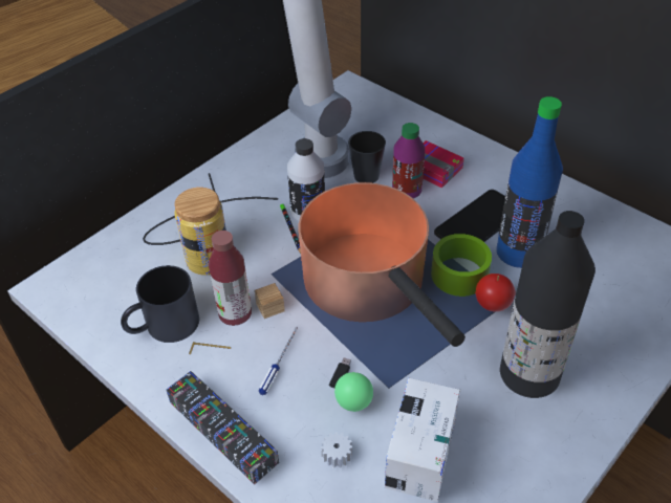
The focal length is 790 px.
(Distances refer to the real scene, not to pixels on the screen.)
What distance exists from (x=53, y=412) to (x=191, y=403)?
701 millimetres

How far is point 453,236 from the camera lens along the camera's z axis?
1.281 metres

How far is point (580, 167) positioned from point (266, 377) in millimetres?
750

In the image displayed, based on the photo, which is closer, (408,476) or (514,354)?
(408,476)

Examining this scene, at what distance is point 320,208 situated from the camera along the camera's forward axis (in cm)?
127.3

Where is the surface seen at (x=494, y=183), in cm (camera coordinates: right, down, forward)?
(29.1, -12.4, 144.4)

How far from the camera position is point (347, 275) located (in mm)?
1145

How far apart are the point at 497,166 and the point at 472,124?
0.180 meters

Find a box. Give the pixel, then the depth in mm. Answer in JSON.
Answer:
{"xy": [223, 427], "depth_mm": 1060}

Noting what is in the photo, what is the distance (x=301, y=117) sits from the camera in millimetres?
1400

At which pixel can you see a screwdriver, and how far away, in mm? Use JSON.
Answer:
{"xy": [274, 371], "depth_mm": 1148}

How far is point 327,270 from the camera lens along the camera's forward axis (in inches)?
45.57

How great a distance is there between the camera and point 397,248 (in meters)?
1.325

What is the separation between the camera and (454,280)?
1231 mm

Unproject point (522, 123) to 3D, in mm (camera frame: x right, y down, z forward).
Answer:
(364, -250, 1531)

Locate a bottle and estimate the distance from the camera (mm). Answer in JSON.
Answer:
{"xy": [229, 280], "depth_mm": 1150}

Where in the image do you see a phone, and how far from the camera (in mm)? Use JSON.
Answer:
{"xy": [476, 218], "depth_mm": 1369}

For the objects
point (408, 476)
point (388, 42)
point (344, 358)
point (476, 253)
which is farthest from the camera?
point (388, 42)

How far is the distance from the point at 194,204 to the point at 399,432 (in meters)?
0.479

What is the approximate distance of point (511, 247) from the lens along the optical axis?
1.274 metres

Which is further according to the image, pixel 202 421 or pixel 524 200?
pixel 524 200
